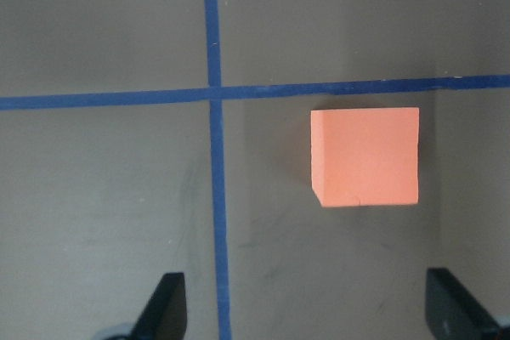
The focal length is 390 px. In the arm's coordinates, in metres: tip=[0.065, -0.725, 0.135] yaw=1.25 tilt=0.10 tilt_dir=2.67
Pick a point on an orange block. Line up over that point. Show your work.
Orange block: at (363, 148)
Going straight down, the gripper lands at: (288, 210)
Error right in the picture: about 0.045 m
Error up in the picture: about 0.050 m
Picture right, in the arm's axes = (cos(yaw), sin(yaw)) = (cos(1.25), sin(1.25)) = (0.315, 0.949)
Picture up, in the arm's axes = (-sin(yaw), cos(yaw)) = (-0.949, 0.315)
Move = error right * picture right + error up * picture up = 0.045 * (0.315, 0.949) + 0.050 * (-0.949, 0.315) = (-0.033, 0.058) m
New position = tip + move = (0.065, -0.725) + (-0.033, 0.058) = (0.032, -0.667) m
Length of the move = sqrt((-0.033)^2 + 0.058^2) = 0.067 m
Lined up before moving (within 0.02 m)? 0.067 >= 0.02, so no
